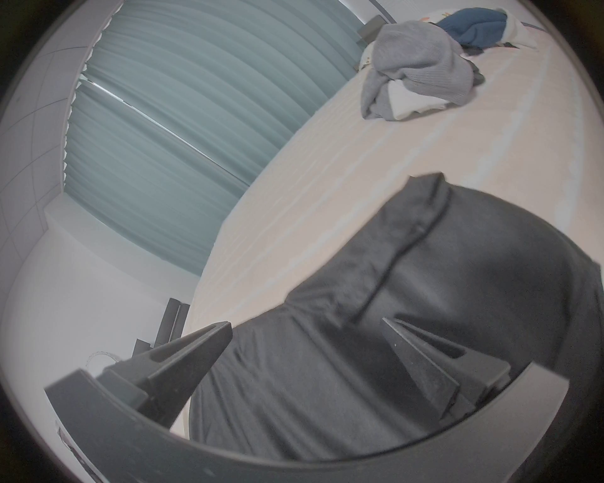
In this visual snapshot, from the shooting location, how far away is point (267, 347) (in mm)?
161

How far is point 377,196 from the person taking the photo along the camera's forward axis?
160 mm

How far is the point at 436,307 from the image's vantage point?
2.97 inches

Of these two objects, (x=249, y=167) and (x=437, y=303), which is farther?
(x=249, y=167)

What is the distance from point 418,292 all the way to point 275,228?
0.898 ft

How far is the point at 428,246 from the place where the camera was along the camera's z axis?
3.77 inches

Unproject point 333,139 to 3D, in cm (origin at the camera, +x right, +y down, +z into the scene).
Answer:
(7.6, -24.2, 34.0)

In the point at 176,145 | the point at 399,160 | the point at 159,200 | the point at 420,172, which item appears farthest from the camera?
the point at 159,200

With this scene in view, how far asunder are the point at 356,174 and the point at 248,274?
263 mm

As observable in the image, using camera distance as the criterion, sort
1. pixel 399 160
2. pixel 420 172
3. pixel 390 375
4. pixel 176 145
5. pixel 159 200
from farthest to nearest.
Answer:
pixel 159 200 → pixel 176 145 → pixel 399 160 → pixel 420 172 → pixel 390 375

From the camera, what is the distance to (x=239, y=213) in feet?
2.674

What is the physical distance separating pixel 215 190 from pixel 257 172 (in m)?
0.431

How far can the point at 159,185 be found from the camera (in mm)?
1211

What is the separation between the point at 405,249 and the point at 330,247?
0.084 m

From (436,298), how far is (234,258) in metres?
0.458

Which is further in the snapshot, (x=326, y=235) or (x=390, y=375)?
(x=326, y=235)

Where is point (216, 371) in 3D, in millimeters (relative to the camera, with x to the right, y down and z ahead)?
(-146, 222, 213)

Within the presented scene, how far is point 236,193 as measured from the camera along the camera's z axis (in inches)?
55.17

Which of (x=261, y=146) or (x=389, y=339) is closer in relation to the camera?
(x=389, y=339)

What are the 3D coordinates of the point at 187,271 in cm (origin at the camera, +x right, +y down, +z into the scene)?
(-167.9, 43.7, 206.8)

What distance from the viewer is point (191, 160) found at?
1139 mm

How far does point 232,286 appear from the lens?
35.7 centimetres

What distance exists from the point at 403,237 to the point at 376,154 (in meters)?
0.155
